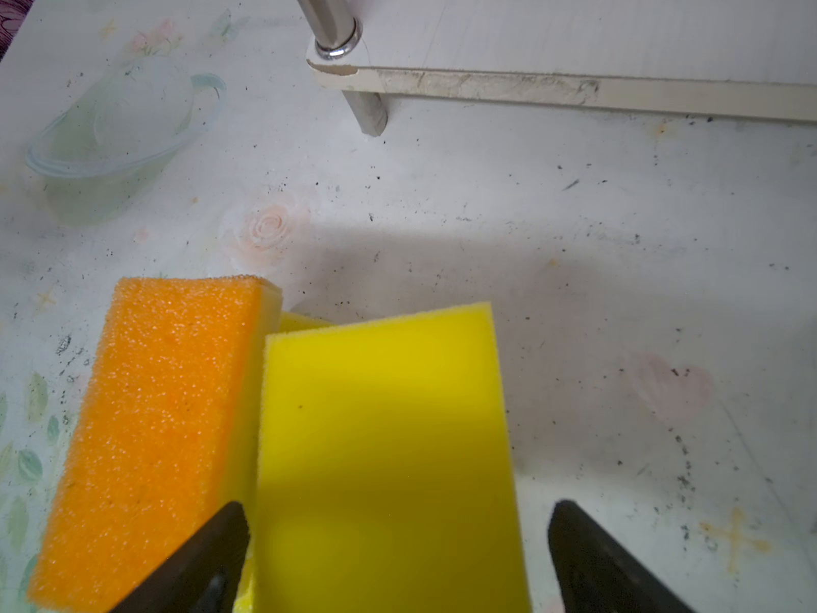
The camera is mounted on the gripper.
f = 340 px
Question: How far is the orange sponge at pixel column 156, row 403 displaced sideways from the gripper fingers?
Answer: 9.3 cm to the left.

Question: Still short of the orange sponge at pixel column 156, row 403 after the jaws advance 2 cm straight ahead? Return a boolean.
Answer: True

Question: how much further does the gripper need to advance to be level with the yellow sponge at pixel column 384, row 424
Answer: About 0.9 cm.

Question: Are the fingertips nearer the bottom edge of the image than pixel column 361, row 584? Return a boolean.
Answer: False.

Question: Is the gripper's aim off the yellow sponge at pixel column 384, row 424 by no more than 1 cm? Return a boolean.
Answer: False

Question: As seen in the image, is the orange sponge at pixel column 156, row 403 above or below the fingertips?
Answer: Above.

